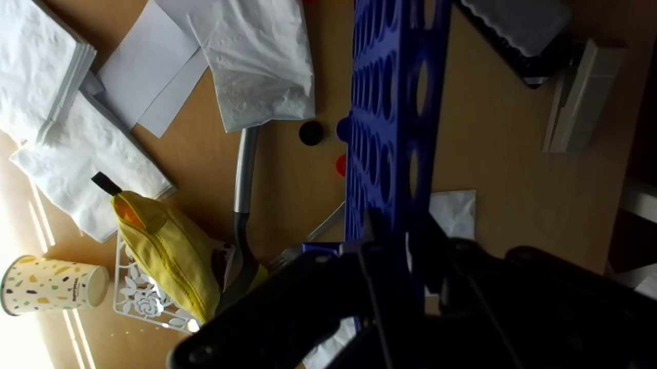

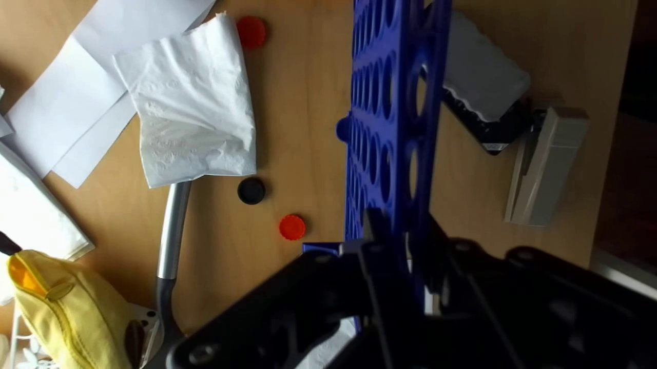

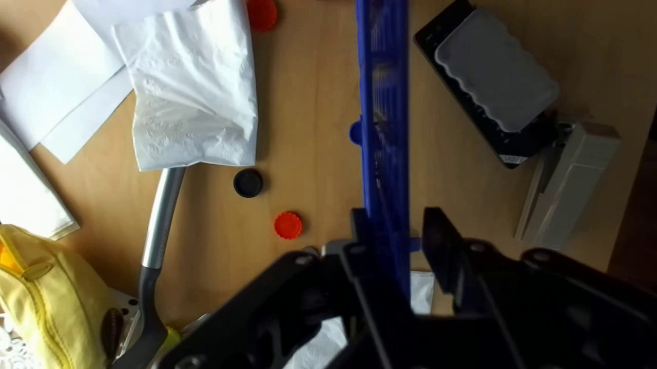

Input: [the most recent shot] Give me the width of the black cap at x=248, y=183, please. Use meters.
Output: 0.033 meters
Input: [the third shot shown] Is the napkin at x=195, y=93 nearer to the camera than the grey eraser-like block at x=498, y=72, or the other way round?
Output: The grey eraser-like block
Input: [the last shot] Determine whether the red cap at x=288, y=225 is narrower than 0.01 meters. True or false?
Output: False
